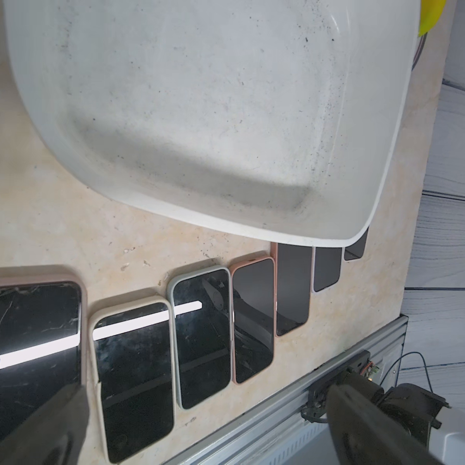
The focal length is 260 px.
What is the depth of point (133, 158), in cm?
21.0
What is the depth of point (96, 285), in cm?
21.8
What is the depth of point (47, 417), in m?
0.08
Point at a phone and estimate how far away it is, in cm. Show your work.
Position in the image: (254, 275)
Edge pixels: (252, 259), (255, 374)
Apparent span = sqrt((255 - 252)^2 + (374 - 259)^2) = 115 px
Physical span: about 14.8 cm
Distance = focal length * physical span / apparent span = 260 * 14.8 / 115 = 33.5 cm
